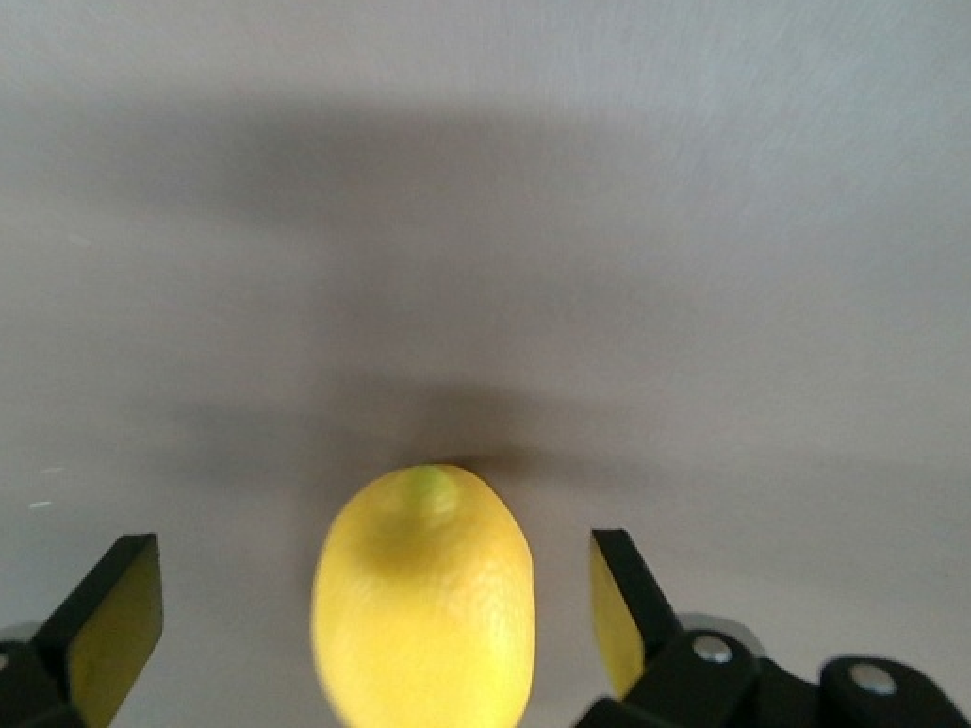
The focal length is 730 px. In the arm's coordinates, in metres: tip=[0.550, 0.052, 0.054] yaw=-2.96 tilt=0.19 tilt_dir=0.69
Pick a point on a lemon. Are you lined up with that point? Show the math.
Lemon: at (423, 596)
Going straight down, the gripper lands at: (408, 460)
Offset right in the picture: about 0.009 m
Offset up in the picture: about -0.022 m
Picture right, in the arm's axes = (cos(yaw), sin(yaw)) = (cos(-2.96), sin(-2.96)) = (-0.984, -0.181)
Picture up, in the arm's axes = (-sin(yaw), cos(yaw)) = (0.181, -0.984)
Move = offset right * picture right + offset up * picture up = 0.009 * (-0.984, -0.181) + (-0.022) * (0.181, -0.984) = (-0.013, 0.020) m
Target = tip + move = (0.550, 0.052) + (-0.013, 0.020) = (0.537, 0.072) m
Length of the move = sqrt((-0.013)^2 + 0.020^2) = 0.024 m
Lined up (within 0.02 m)? 0.024 >= 0.02, so no
